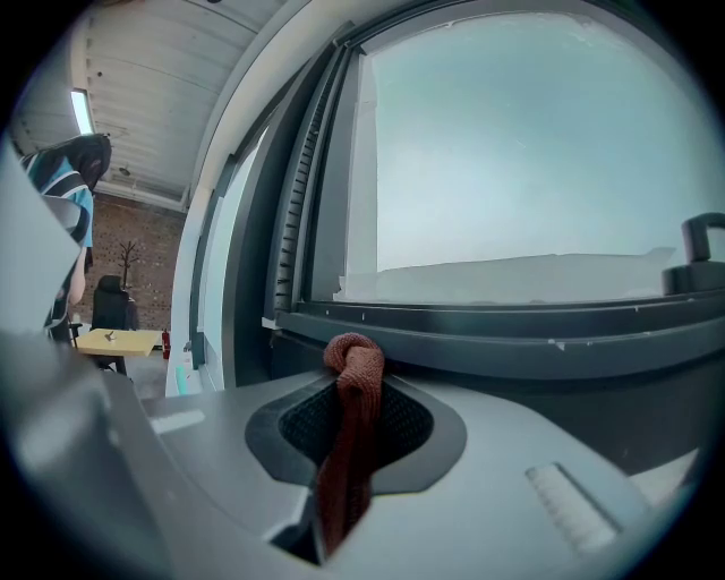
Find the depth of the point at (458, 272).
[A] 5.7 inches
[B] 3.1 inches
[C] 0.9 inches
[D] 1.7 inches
A
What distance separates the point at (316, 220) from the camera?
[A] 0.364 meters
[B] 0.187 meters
B
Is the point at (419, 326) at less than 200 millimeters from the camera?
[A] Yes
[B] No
A
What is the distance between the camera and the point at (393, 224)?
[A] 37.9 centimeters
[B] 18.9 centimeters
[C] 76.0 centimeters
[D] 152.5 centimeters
B
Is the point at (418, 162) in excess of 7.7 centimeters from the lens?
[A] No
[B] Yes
B
